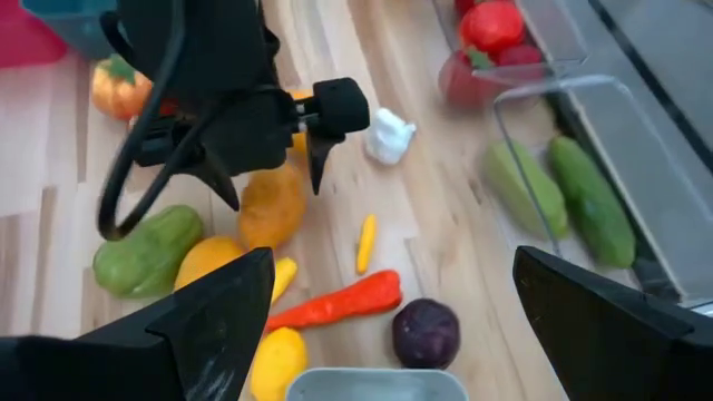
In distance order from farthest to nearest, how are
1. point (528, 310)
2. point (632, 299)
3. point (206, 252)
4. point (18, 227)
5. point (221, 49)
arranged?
point (18, 227) > point (206, 252) > point (221, 49) > point (528, 310) > point (632, 299)

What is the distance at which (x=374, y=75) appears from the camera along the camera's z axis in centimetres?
49.1

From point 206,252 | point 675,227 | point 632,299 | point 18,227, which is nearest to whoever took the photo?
point 632,299

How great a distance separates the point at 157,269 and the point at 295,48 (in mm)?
338

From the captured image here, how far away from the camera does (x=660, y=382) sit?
0.06 meters

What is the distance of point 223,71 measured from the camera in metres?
0.18

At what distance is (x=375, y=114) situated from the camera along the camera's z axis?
40.9 centimetres

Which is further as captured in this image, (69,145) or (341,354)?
(69,145)

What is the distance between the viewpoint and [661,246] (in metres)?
0.40

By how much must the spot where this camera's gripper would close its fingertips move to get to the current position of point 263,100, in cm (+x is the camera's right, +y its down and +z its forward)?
(-7.2, -8.3, 12.0)

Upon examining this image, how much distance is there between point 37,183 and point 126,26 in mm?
350

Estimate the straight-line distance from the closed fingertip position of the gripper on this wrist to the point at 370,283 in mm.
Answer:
248

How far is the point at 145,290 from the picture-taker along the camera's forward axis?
32.1 centimetres

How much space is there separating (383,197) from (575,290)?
0.34m

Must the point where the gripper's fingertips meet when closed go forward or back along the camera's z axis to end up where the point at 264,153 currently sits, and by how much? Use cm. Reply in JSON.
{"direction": "forward", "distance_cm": 13.6}

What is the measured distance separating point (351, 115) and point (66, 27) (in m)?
0.37

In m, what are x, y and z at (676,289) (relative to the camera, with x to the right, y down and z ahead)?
(0.334, 0.091, 0.378)

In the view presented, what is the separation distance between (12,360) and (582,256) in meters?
0.47

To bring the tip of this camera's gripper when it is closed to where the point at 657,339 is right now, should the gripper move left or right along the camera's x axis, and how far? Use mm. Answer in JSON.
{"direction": "right", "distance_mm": 40}

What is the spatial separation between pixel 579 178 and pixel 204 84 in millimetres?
395

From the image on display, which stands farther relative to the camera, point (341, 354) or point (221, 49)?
point (341, 354)

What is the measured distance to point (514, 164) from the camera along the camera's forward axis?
400mm

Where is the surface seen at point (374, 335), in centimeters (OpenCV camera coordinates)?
(1.4, 13.3, 36.0)

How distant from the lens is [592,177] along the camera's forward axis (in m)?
0.40

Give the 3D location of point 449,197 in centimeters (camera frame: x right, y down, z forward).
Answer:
(10.5, -0.6, 42.6)

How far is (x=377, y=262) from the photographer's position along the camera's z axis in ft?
1.28

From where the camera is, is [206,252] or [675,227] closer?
[206,252]
